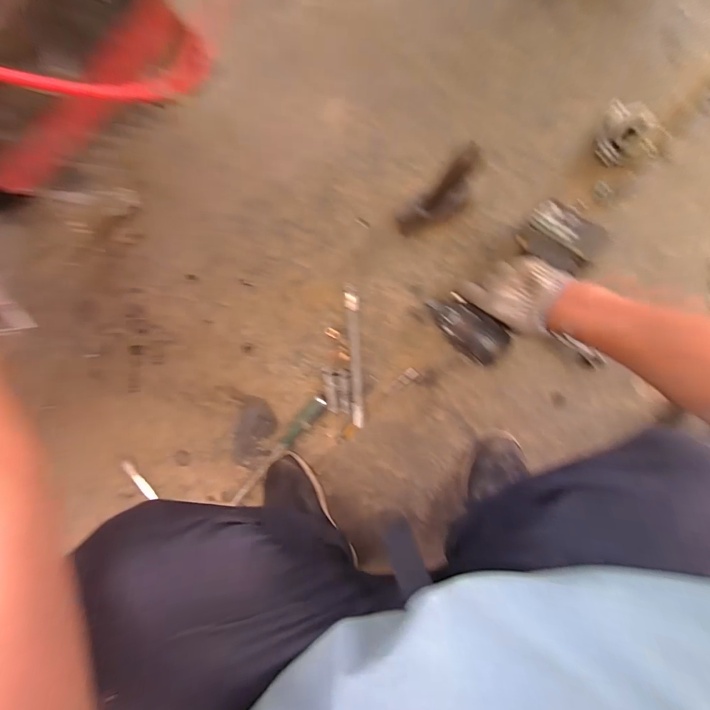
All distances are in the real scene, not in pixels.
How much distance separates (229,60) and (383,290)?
0.38m

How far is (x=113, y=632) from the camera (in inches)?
8.33

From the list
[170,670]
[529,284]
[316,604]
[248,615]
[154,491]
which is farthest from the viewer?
[154,491]

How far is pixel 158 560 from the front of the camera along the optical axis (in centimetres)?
24.3

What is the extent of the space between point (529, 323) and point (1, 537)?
0.52m

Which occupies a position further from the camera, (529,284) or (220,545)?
(529,284)

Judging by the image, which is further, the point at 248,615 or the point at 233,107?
the point at 233,107

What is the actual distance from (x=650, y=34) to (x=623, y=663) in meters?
0.76

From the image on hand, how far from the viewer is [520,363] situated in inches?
22.76

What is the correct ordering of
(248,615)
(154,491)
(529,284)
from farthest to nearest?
(154,491)
(529,284)
(248,615)

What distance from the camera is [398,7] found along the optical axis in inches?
20.81

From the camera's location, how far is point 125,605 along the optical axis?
221mm

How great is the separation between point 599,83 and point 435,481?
2.231ft

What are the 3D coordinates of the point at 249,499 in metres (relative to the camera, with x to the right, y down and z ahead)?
(-0.197, 0.269, 0.645)

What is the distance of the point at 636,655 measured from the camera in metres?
0.18

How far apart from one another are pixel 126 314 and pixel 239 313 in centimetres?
19.3

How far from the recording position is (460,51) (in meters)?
0.53

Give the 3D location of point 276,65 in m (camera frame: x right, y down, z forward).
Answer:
(-0.109, -0.403, 0.481)

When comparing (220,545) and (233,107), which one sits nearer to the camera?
(220,545)

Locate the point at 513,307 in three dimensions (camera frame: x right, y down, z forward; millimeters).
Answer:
(219, -65, 480)

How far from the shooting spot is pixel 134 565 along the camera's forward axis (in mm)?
232

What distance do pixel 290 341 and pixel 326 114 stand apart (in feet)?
1.17

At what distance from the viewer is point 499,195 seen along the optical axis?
0.56m
